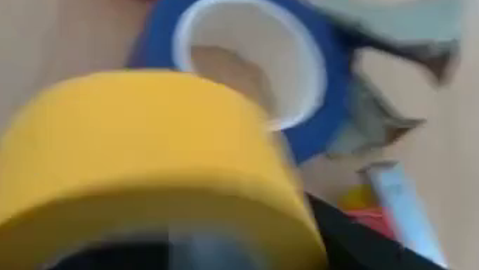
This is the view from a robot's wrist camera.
**Question:** Does the dark blue roll located at <250, 48> lie more than 1 centimeter from the gripper's line of approach? Write 1 for yes and 0 for no.
**Answer:** 1

**Question:** Judging by the photo, is the dark blue roll located at <250, 48> more to the left or more to the right than the yellow tape roll located at <151, 182>?
**Answer:** Right.

**Question:** In image coordinates, must the yellow tape roll located at <151, 182> move up or down to reach the dark blue roll located at <250, 48>?
**Answer:** Up.

**Question:** Does moving the dark blue roll located at <250, 48> to where the yellow tape roll located at <151, 182> is mean moving it farther from the camera or closer to the camera?
**Answer:** Closer.

